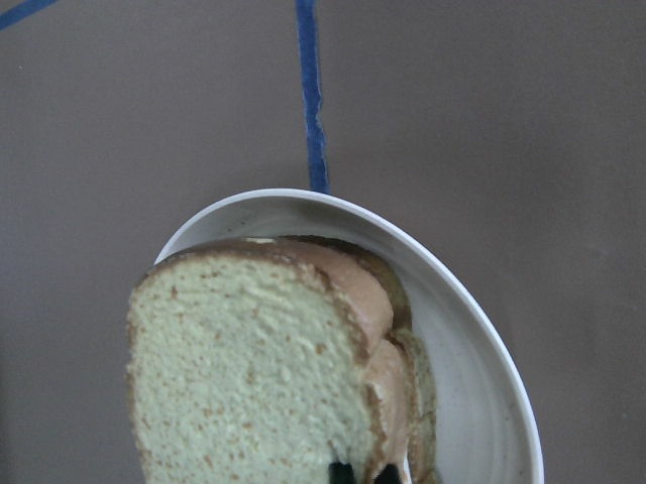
Of the point at (143, 299) and the point at (344, 49), which one is farther from the camera?
=> the point at (344, 49)
Find the real distance, not the image one, between the point at (594, 237) and the point at (326, 349). (in centimeters)
=> ~10.3 cm
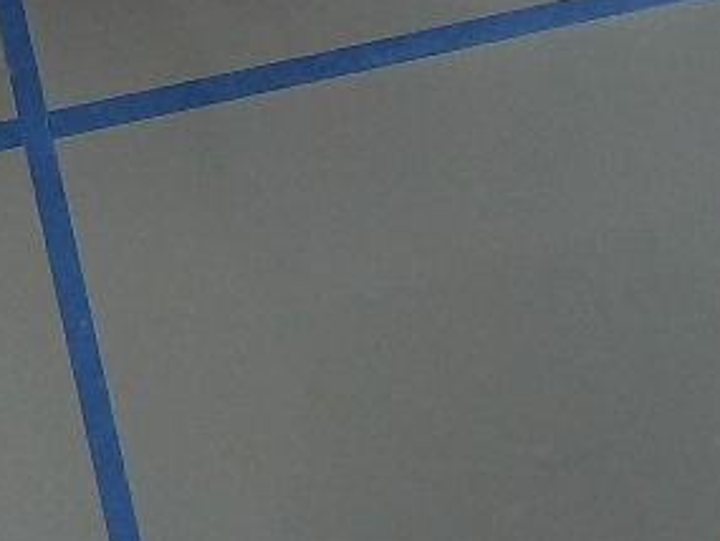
Find the real distance, not the image one, between the point at (554, 443) and the point at (380, 259). (in centimeters)
=> ~8.7 cm
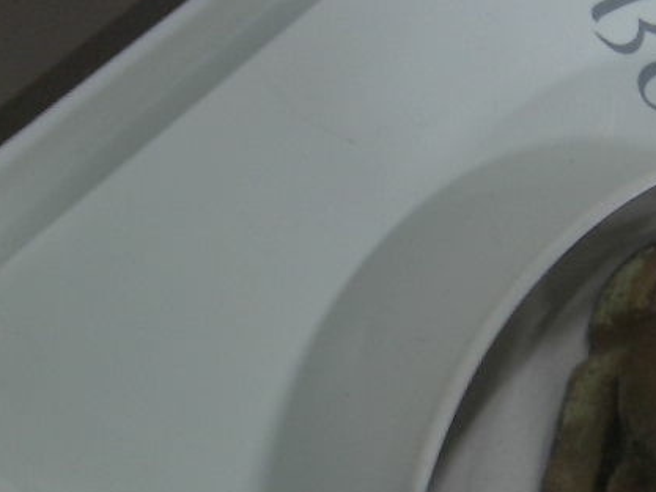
Find the real distance, not the image one, between the point at (217, 473) and the point at (475, 118). (in centimeters)
=> ~10.3 cm
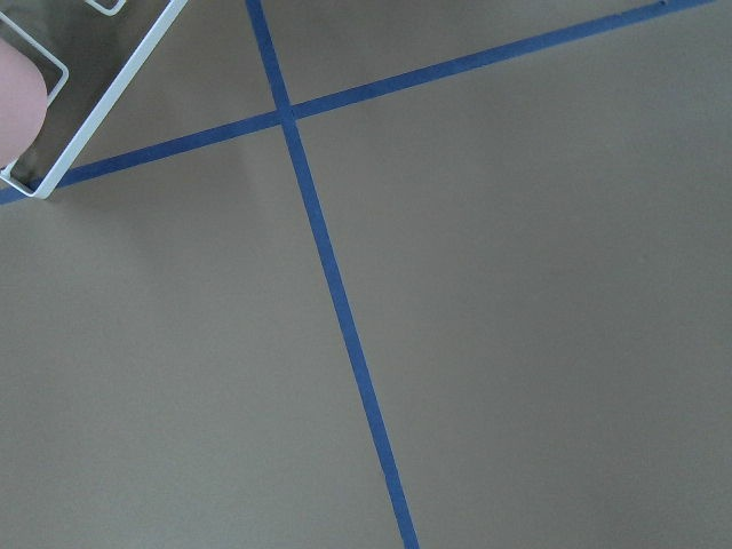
Find the real distance, not the image one, between the point at (159, 379) and the point at (72, 26). (in centimeters)
=> ~24.0 cm
